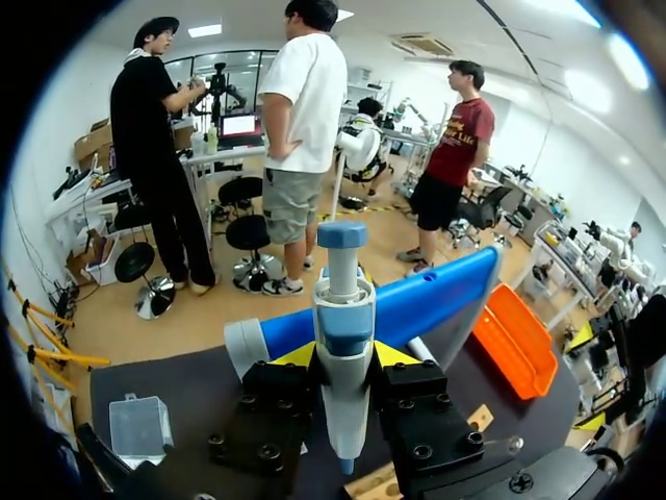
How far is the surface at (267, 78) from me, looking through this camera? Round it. 21 inches
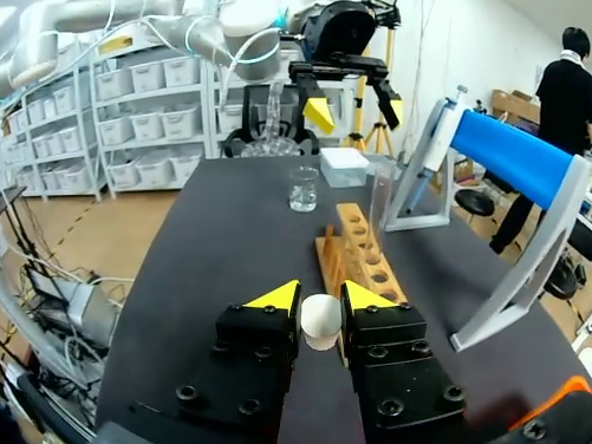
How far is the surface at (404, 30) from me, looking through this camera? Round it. 70 inches
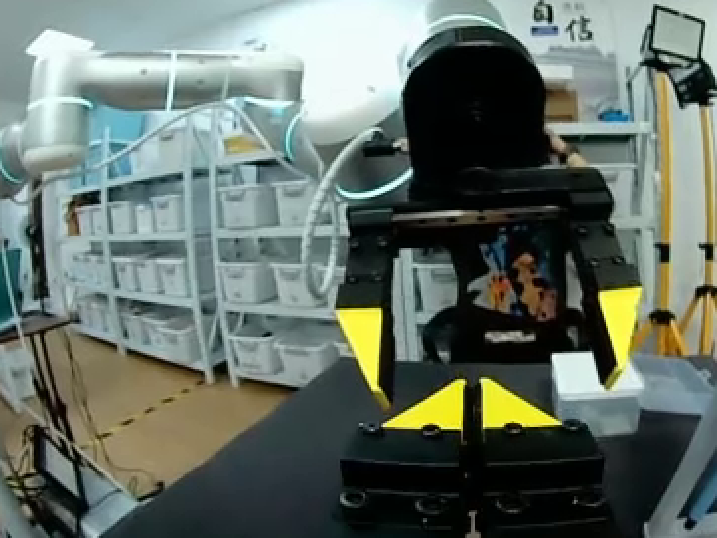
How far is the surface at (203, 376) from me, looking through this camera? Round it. 106 inches
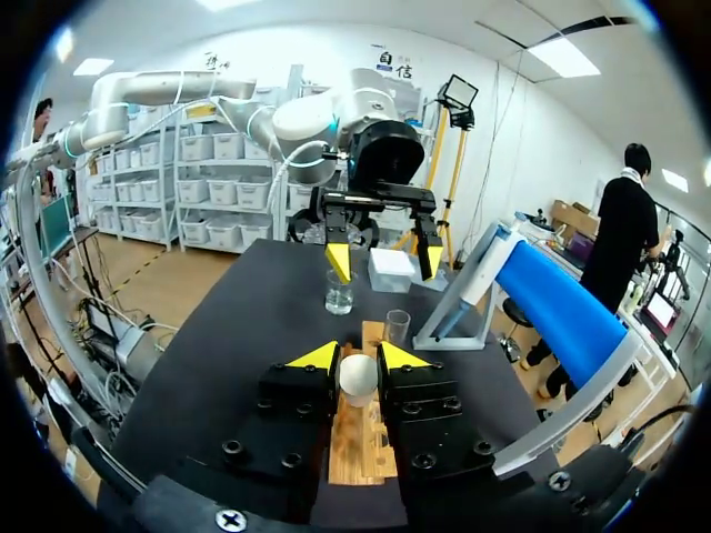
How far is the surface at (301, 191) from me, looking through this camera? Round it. 70 inches
